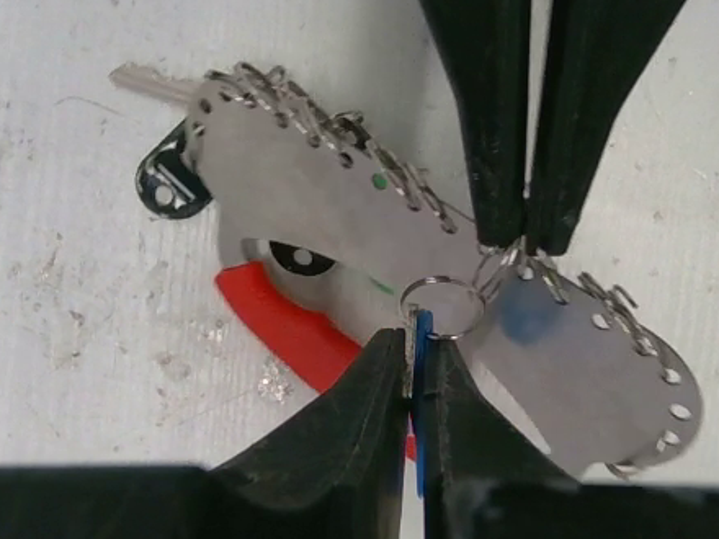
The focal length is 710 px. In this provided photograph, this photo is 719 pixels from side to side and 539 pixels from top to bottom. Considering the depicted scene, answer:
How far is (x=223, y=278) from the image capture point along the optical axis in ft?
0.721

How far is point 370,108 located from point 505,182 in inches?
4.27

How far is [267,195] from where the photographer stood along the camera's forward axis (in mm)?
202

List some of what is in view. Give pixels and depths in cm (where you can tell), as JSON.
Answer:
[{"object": "small wire ring", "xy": [448, 304]}, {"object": "blue-headed key", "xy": [420, 430]}, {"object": "silvery key", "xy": [146, 79], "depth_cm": 21.9}]

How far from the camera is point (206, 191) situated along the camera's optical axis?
223 mm

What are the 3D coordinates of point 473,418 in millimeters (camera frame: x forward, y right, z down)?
(94, 15, 20)

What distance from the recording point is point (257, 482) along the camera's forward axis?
2.94 inches

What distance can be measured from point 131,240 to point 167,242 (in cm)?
1.1

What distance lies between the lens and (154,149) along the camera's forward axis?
222 millimetres

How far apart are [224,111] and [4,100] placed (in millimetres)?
72

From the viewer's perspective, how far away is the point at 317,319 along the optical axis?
22.4 cm

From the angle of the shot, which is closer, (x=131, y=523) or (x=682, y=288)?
(x=131, y=523)

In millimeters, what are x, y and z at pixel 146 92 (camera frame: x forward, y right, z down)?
(220, -63, -53)

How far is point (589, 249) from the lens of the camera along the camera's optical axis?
9.06 inches

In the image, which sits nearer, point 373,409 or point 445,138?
point 373,409

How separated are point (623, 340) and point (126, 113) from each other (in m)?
0.158

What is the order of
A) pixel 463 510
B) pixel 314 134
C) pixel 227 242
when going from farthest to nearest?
pixel 227 242, pixel 314 134, pixel 463 510

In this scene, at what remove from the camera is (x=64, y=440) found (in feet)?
0.766
